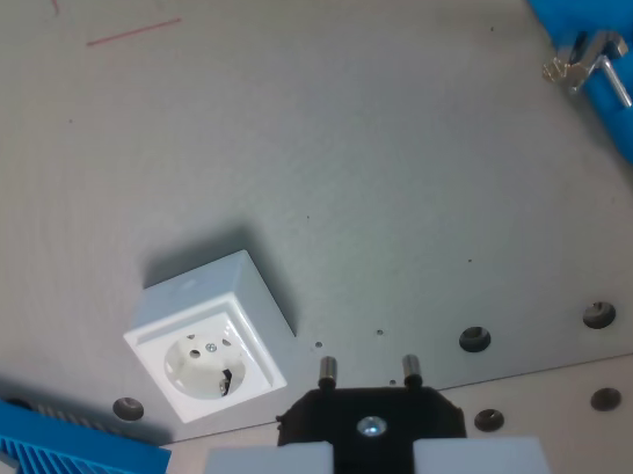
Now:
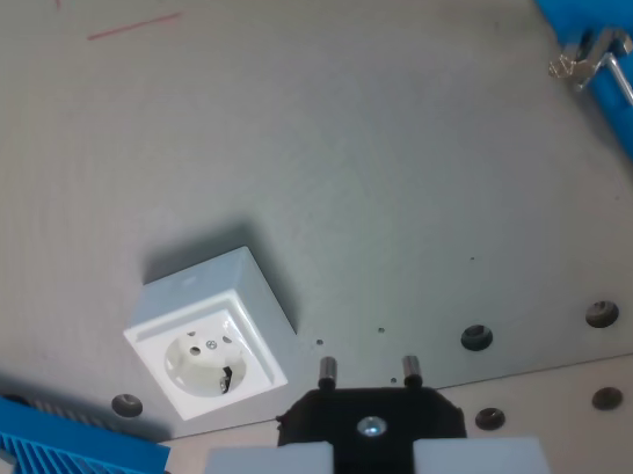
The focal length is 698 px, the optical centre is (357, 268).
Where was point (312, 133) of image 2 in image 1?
[309, 137]
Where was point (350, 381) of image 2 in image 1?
[350, 382]
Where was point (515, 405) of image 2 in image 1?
[514, 406]
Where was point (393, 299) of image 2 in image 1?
[392, 301]
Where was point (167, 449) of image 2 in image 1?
[168, 452]
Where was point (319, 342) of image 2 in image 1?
[318, 344]
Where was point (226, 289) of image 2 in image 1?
[225, 292]
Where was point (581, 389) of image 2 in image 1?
[579, 390]
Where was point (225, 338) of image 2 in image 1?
[224, 341]
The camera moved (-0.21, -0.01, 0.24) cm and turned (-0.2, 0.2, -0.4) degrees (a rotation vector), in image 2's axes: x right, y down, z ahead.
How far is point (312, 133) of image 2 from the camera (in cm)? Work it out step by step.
In image 1: (309, 137)
Lens distortion: small
With the camera's turn undone = (309, 137) rotated by (0.2, -0.2, 0.4) degrees = (307, 134)
Parallax in x = 307 - 312 = -5 px, too small to triangulate
Estimated depth ≈ 33.9 cm
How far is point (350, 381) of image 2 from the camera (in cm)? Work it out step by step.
In image 1: (350, 382)
Lens distortion: small
With the camera's turn undone = (350, 382) rotated by (0.2, -0.2, 0.4) degrees = (347, 379)
Parallax in x = 347 - 350 = -3 px, too small to triangulate
Estimated depth ≈ 41.1 cm
